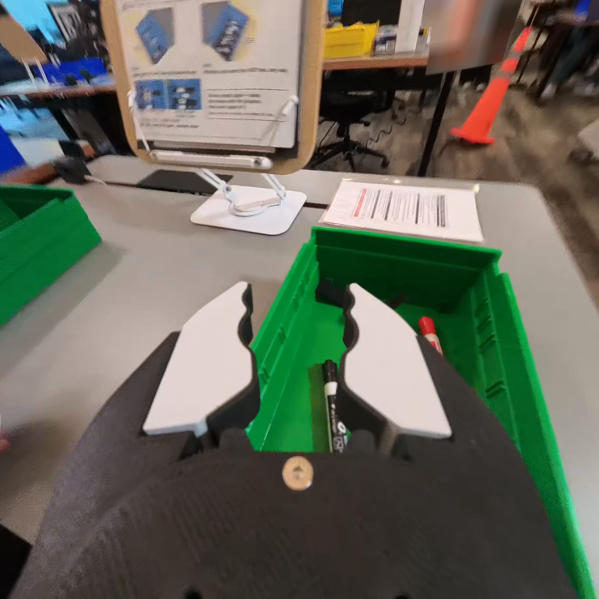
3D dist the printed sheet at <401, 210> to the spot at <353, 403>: 52 cm
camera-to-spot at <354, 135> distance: 269 cm
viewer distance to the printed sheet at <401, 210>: 51 cm
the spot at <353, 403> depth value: 7 cm
